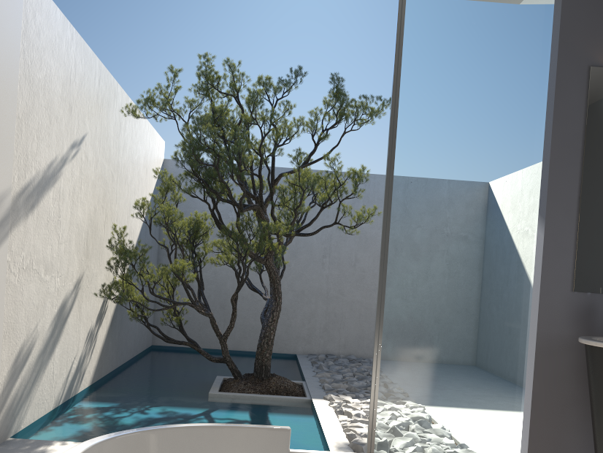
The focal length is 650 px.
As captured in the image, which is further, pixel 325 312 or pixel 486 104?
pixel 325 312

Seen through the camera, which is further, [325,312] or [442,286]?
[325,312]

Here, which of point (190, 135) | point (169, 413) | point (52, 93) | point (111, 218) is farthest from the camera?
point (111, 218)

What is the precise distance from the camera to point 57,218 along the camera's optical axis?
491 cm

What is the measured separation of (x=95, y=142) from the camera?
5.90 meters

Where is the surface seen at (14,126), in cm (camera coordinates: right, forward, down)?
(-178, 403, -61)

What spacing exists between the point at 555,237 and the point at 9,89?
131 inches

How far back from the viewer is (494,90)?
386 cm

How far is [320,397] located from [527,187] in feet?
10.8

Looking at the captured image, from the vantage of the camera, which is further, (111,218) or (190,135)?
(111,218)

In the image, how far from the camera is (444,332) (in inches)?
148

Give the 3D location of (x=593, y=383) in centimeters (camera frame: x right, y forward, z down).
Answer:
(148, 326, 80)

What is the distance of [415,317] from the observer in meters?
3.74

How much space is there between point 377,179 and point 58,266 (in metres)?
5.72

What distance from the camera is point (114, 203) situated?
6.69 meters

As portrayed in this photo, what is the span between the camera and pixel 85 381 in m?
5.87

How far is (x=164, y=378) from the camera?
6.95 metres

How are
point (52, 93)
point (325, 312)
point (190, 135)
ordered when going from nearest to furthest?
point (52, 93), point (190, 135), point (325, 312)

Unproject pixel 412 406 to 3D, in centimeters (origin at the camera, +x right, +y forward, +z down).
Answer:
(65, 371, 105)

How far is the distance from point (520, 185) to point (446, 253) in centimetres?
59

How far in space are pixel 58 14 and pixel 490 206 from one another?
3.32 meters

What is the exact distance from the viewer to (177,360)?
835 cm

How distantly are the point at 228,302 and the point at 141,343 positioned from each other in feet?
4.95
